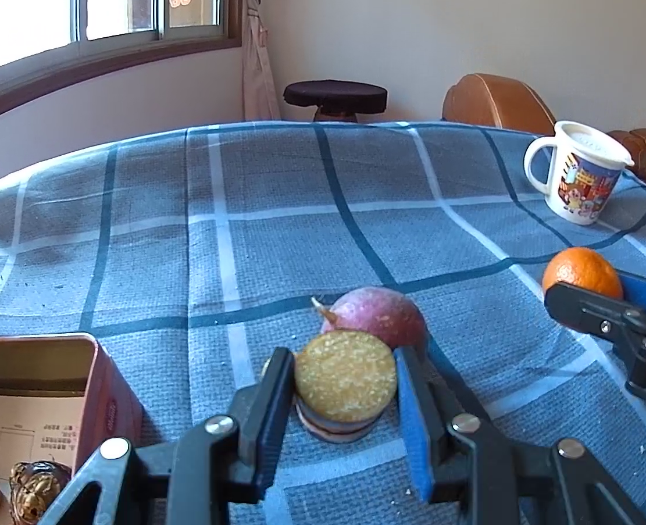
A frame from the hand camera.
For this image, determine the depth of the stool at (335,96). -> 1784 millimeters.
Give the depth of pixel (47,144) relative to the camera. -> Maybe 869 millimeters.
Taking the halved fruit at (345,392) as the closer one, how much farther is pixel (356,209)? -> 205 millimeters farther.
